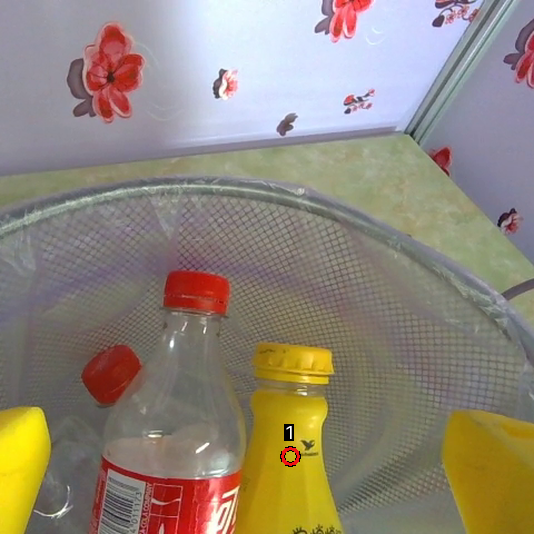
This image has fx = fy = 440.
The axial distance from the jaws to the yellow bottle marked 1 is 70 mm.
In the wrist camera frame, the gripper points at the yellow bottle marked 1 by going down.
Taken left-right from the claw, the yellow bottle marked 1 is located 22 mm right.
